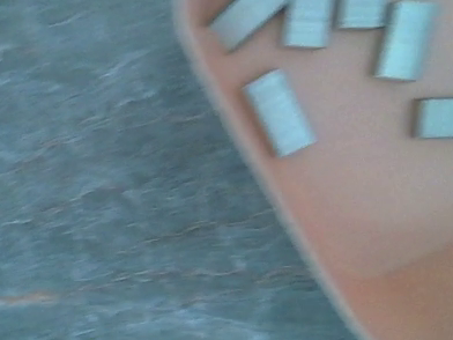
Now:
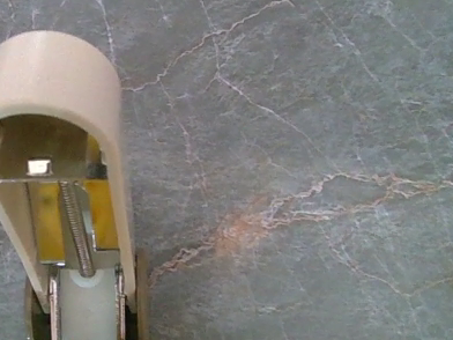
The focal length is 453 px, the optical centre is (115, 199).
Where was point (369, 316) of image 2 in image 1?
out of view
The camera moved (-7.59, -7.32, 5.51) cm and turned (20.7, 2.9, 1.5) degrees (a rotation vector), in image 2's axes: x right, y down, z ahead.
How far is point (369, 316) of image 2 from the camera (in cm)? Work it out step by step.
Match in image 1: out of view, so can't triangulate
Estimated depth ~ 11.7 cm
